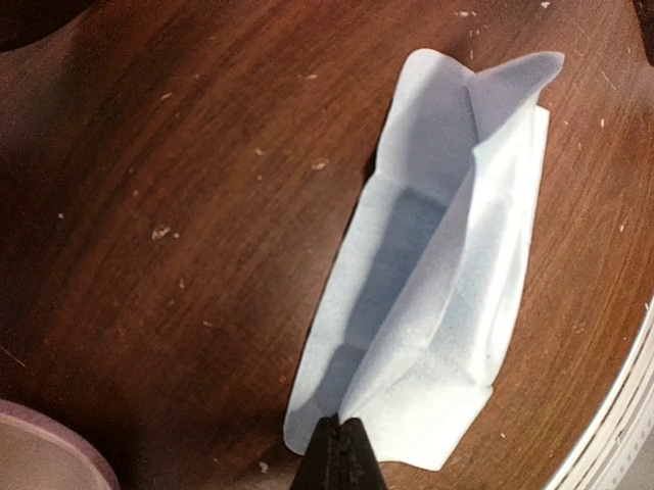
> Camera distance of pixel (x=348, y=128)? (in centimetres)
9.1 centimetres
> Pick the farther one: pixel (x=491, y=236) or pixel (x=38, y=291).
pixel (x=491, y=236)
> Checking: how far is pixel (x=215, y=328) from pixel (x=38, y=291)? (in centimetres)
5.3 centimetres
> What's the range from the camera to pixel (x=288, y=184)? (in centimetres)
8.8 centimetres
> distance camera pixel (x=282, y=263)
(in centimetres)
8.9 centimetres
> Camera distance of pixel (x=337, y=376)? (in centimetres)
9.6 centimetres
> Tell me the distance between the camera and pixel (x=215, y=328). (in centimetres)
8.5 centimetres
> How far is pixel (x=288, y=184) located from pixel (x=491, y=236)? (in centimetres)
6.3 centimetres
